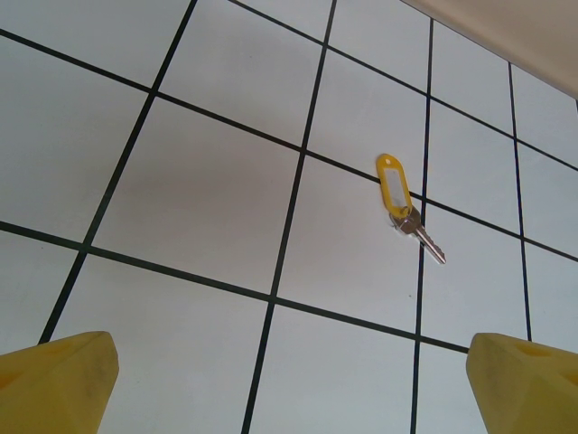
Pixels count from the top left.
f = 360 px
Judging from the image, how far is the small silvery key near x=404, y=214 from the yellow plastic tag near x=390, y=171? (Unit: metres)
Best guess: 0.034m.

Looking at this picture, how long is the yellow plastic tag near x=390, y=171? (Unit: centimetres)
It's 5.0cm long.

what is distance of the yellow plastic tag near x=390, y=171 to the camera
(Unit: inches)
Its depth is about 10.3in.

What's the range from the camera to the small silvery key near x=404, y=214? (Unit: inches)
The camera is 9.9in from the small silvery key near x=404, y=214.

